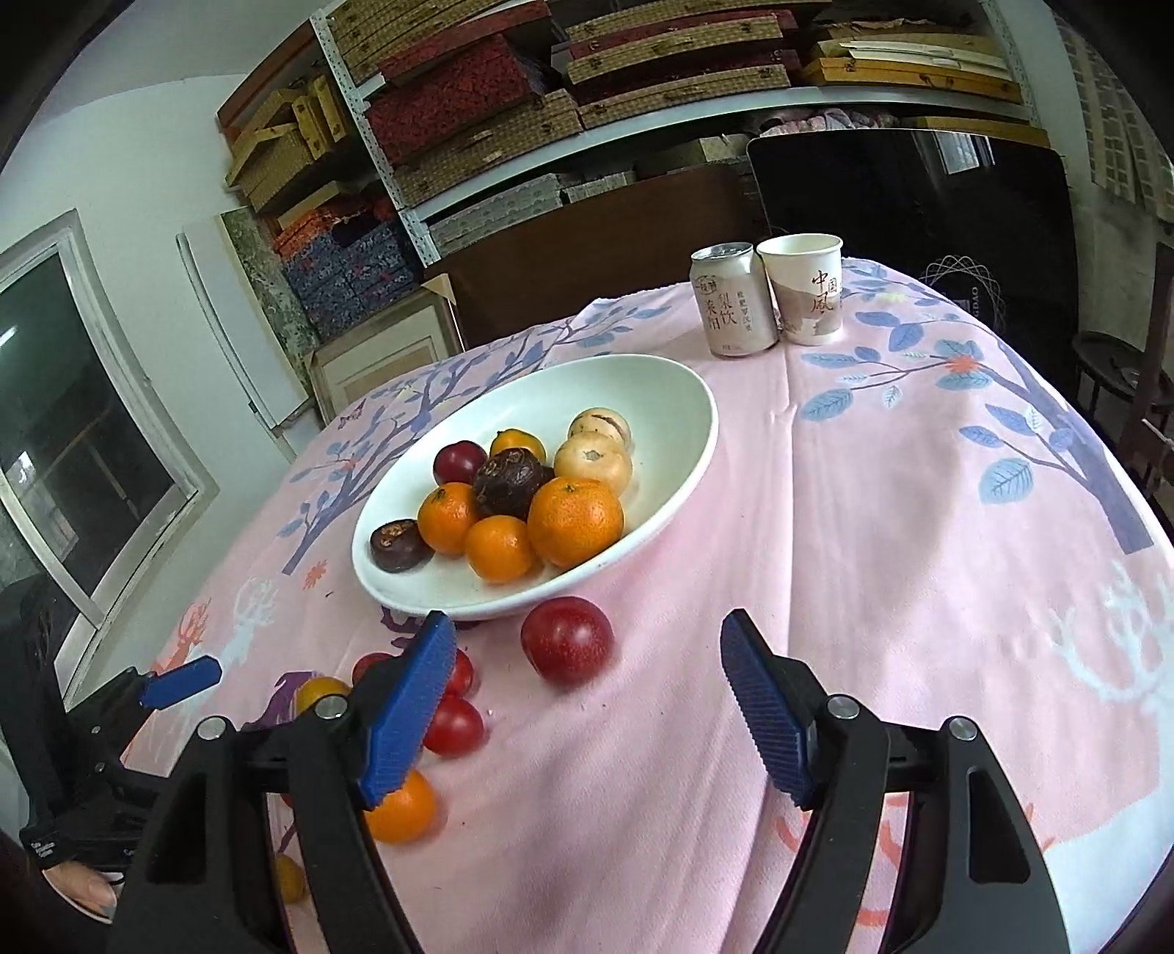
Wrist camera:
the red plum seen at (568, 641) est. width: 3.6cm
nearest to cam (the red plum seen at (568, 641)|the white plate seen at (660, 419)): The red plum
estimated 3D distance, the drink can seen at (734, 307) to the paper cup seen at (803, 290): 5.8cm
